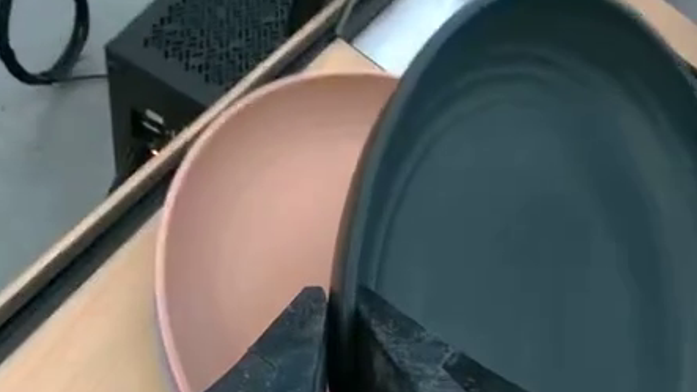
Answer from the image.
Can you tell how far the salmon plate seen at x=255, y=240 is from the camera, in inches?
7.6
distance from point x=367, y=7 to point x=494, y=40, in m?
0.210
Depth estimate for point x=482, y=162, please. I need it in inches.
5.9
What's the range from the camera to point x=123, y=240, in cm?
20.1
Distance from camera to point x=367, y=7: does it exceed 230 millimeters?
Yep.
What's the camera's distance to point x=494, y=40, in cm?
14.8
